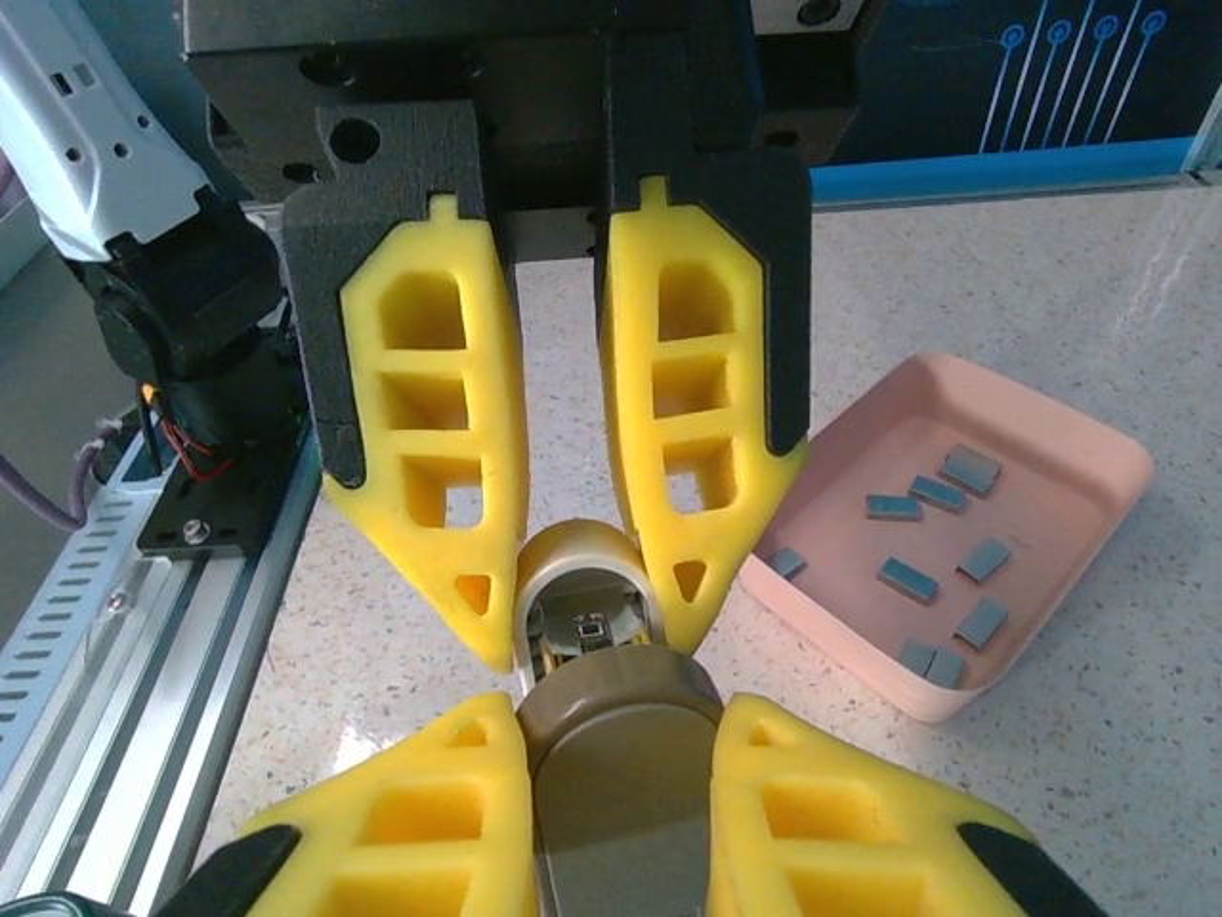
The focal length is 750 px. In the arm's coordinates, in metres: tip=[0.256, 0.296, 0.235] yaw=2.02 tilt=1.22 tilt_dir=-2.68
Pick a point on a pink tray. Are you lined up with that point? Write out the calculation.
Pink tray: pixel (1075, 476)
Spot straight below the gripper: (624, 744)
Offset right in the picture ≈ 0.226 m
Offset up in the picture ≈ 0.221 m
Picture right, in the arm's axes = (cos(yaw), sin(yaw)) = (cos(2.02), sin(2.02)) = (-0.434, 0.901)
Picture up, in the arm's axes = (-sin(yaw), cos(yaw)) = (-0.901, -0.434)
Move = offset right × picture right + offset up × picture up = 0.226 × (-0.434, 0.901) + 0.221 × (-0.901, -0.434) = (-0.297, 0.108) m
Goal = tip + move = (0.256, 0.296) + (-0.297, 0.108) = (-0.041, 0.404) m
Distance to move = √((-0.297)² + 0.108²) = 0.316 m
Lined up (within 0.02 m)? 0.316 ≥ 0.02, so no
